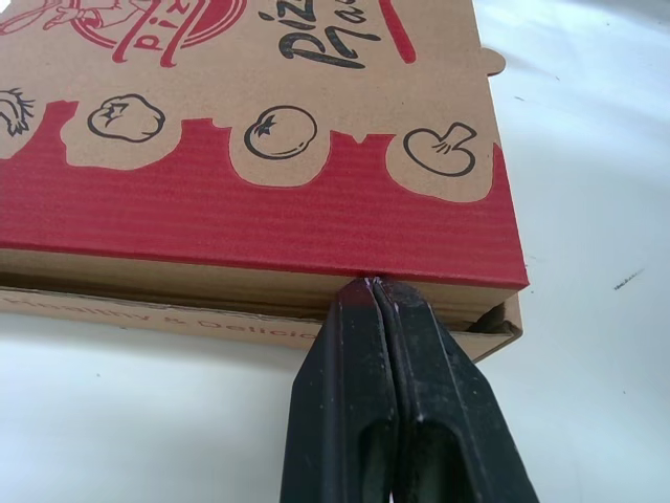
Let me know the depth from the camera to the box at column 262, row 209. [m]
around 0.103 meters
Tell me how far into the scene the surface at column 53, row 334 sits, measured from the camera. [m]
around 0.131 meters
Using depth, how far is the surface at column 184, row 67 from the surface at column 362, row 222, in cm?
around 8.1 centimeters
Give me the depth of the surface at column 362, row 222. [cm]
around 9.9 centimeters
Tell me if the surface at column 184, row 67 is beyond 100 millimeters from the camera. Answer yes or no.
yes
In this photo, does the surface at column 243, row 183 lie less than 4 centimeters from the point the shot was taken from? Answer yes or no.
no
